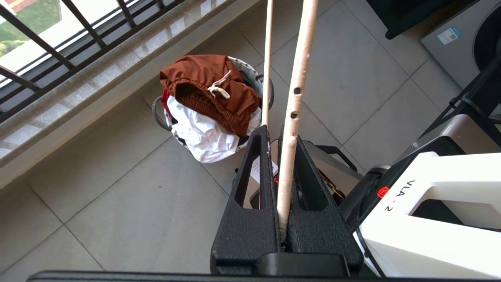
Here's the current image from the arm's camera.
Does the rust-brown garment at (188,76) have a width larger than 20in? No.
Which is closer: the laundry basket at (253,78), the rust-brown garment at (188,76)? The rust-brown garment.
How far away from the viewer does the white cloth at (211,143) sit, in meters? Approx. 0.877m.
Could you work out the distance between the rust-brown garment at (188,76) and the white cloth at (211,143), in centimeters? Approx. 23.4cm.
